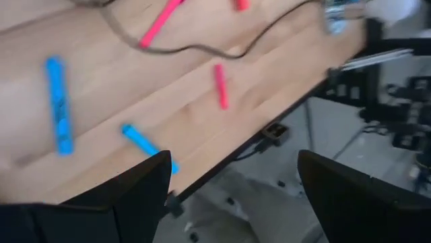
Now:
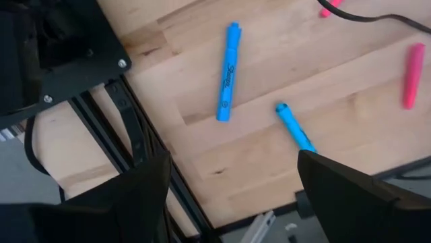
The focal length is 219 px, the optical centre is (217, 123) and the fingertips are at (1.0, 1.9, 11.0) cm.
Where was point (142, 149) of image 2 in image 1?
out of view
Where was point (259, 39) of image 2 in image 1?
[86, 70]
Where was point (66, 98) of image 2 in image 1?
out of view
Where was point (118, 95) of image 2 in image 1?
out of view
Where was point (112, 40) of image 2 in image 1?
out of view
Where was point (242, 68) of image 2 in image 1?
[76, 98]
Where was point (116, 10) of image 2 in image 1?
out of view
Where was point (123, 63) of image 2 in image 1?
out of view
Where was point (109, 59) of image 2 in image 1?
out of view
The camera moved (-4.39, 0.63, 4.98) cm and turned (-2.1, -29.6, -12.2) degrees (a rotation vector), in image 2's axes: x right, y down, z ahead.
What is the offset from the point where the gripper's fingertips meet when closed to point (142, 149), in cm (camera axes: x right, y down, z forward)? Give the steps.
In image 1: out of view, so can't triangulate
Depth ≈ 27.3 cm
Right of the camera = (x − centre x) × depth / focal length = (142 − 217) × 27.3 / 219 = -9.3 cm
Down from the camera = (y − centre y) × depth / focal length = (149 − 123) × 27.3 / 219 = 3.2 cm
From the fingertips = (right, down, depth) − fingertips = (-9.3, 3.2, 27.3) − (1.0, 1.9, 11.0) = (-10.3, 1.3, 16.3) cm
Between the fingers? no
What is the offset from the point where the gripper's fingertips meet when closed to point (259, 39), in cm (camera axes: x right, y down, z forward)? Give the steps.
In image 1: (86, 70)
Lens distortion: small
Without the rotation = (86, 70) rotated by (2.1, 29.6, 12.2) degrees = (223, 57)
Shift in x = 223 − 259 = -36 px
Pixels from centre = 223 − 217 = 6 px
Depth = (focal length × move right − pixels from centre × move ahead) / shift = (219 × (-4.39) − 6 × 4.98) / (-36) = (-961.41 − 29.88) / (-36) = -991.29 / (-36) = 27.5 cm
Right of the camera = (x − centre x) × depth / focal length = (259 − 217) × 27.5 / 219 = 5.3 cm
Down from the camera = (y − centre y) × depth / focal length = (39 − 123) × 27.5 / 219 = -10.5 cm
From the fingertips = (right, down, depth) − fingertips = (5.3, -10.5, 27.5) − (1.0, 1.9, 11.0) = (4.3, -12.4, 16.5) cm
Between the fingers? no
